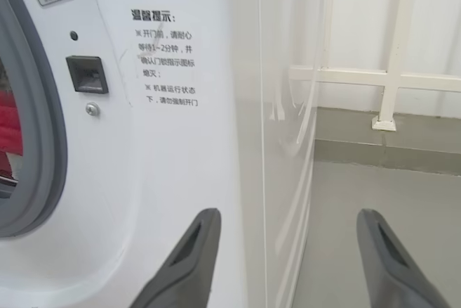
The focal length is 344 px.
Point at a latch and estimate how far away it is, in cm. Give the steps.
Location: (85, 74)
Edges: (83, 56), (91, 92)
Size in pixels = sqrt((91 - 83)^2 + (92 - 56)^2) = 37 px
Actual size: about 2.2 cm
Depth = focal length * actual size / size in pixels = 344 * 2.2 / 37 = 20.5 cm
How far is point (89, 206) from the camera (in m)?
0.284
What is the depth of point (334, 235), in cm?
81.5
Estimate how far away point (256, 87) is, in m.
0.217
